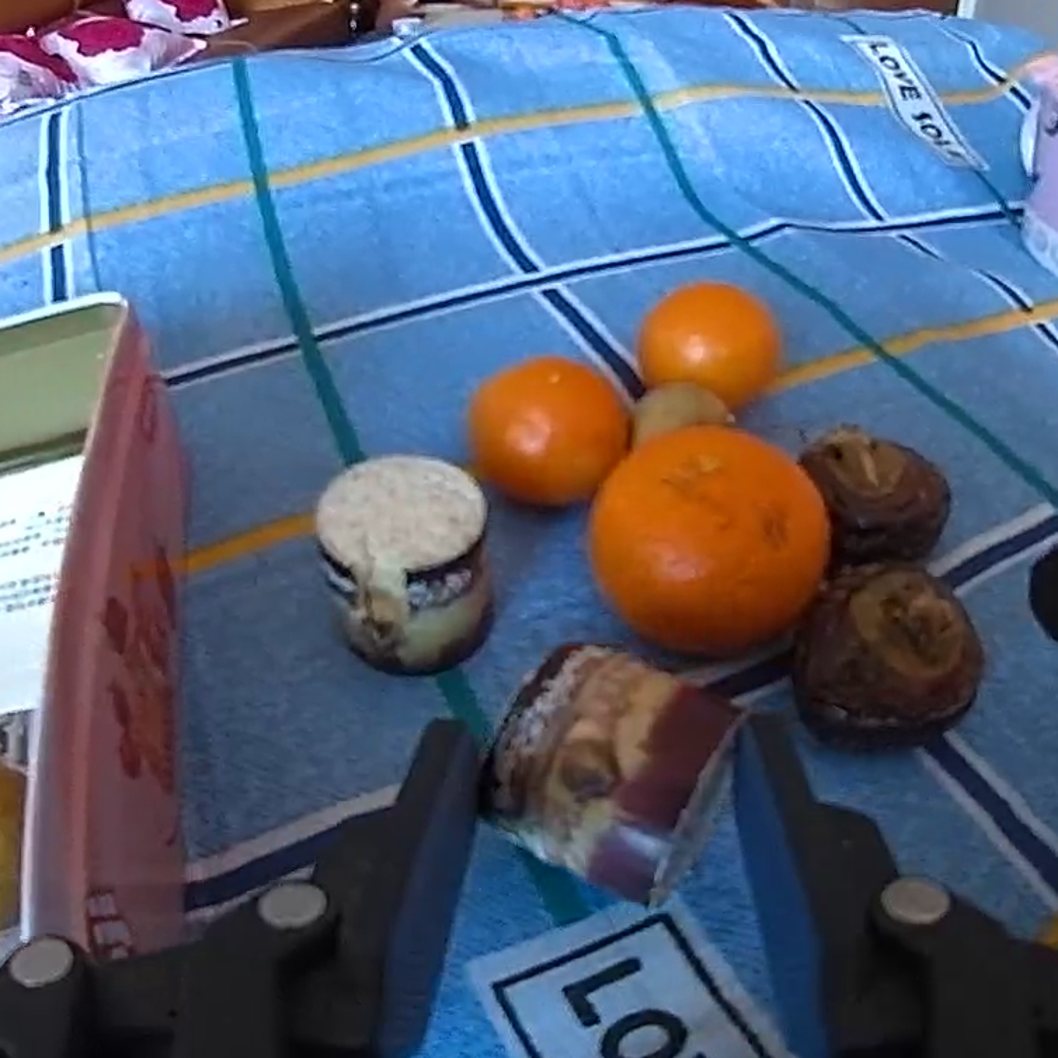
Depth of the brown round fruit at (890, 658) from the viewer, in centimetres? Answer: 14.6
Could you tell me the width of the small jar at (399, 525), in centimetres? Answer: 2.9
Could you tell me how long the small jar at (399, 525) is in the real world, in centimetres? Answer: 4.2
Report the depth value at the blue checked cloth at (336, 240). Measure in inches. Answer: 10.8
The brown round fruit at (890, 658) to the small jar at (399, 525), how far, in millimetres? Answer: 92
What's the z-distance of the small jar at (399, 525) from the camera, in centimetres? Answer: 15.5
